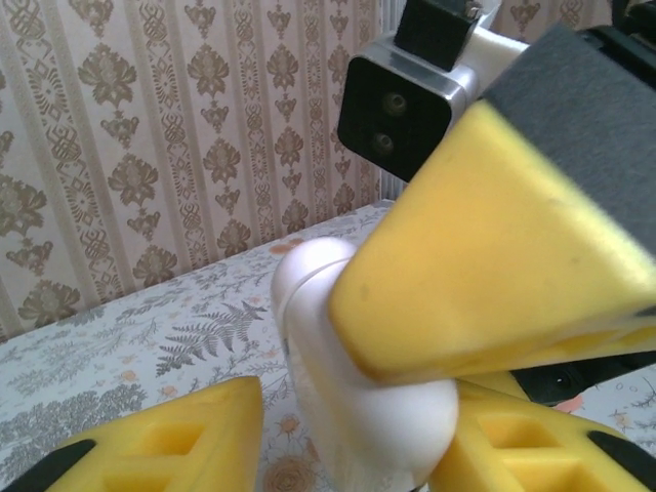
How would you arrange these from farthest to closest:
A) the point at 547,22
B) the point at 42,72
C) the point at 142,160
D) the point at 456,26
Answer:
1. the point at 547,22
2. the point at 142,160
3. the point at 42,72
4. the point at 456,26

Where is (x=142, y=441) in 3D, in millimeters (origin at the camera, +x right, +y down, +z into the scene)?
(-31, 32, 66)

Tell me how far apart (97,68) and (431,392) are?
0.582 meters

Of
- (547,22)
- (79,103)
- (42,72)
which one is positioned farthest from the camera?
(547,22)

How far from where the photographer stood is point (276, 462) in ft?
1.060

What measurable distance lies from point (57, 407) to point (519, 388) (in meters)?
0.437

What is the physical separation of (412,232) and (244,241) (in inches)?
26.90

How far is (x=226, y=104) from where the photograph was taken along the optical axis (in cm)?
62.5

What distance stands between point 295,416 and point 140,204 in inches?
15.07

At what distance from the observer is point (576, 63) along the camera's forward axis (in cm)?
6.3

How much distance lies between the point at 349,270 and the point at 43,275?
581 millimetres

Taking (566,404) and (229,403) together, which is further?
(566,404)

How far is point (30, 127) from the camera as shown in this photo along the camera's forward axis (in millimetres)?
459

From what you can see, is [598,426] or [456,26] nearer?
[598,426]

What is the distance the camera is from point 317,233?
2.528 ft

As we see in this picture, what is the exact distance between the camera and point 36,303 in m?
0.508

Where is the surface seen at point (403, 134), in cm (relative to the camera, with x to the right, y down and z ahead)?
(2.6, -4.0, 14.3)

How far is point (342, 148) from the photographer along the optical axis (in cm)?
83.7

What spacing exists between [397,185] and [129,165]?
59.1cm

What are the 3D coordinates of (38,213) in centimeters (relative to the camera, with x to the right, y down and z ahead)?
(-36.0, -4.0, 48.6)

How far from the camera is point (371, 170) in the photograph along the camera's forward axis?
924mm

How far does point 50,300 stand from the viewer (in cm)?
51.8
